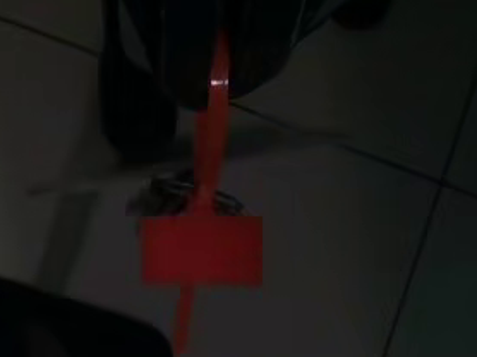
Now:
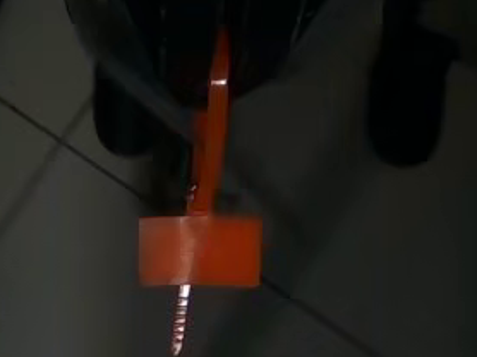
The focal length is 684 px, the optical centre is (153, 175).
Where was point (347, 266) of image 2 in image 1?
hidden
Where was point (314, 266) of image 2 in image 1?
hidden
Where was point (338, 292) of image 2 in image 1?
hidden
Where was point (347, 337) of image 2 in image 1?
hidden
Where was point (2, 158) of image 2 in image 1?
out of view
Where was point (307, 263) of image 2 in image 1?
hidden
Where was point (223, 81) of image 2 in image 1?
on the gripper
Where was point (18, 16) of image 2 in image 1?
out of view
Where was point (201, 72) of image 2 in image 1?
on the gripper
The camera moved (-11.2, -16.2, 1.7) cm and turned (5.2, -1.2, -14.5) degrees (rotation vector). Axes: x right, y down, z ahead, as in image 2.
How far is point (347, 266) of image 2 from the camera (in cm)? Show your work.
Match in image 1: hidden, so can't triangulate
Estimated depth ≈ 68.9 cm
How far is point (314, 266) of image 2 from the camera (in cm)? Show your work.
Match in image 1: hidden, so can't triangulate
Estimated depth ≈ 68.6 cm
